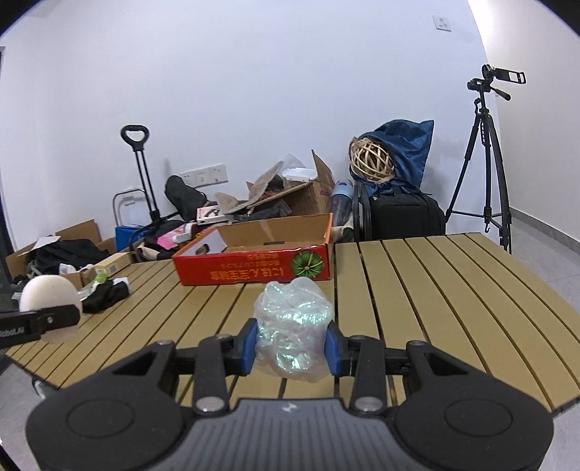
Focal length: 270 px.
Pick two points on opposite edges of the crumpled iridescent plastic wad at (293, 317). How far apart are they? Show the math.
True span ≈ 5.3 cm
Edges: (289, 379), (296, 278)
Apparent span = √((296 − 289)² + (379 − 278)²) = 101 px
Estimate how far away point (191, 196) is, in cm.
118.5
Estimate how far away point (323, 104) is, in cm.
106.4
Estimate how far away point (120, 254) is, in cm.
80.7
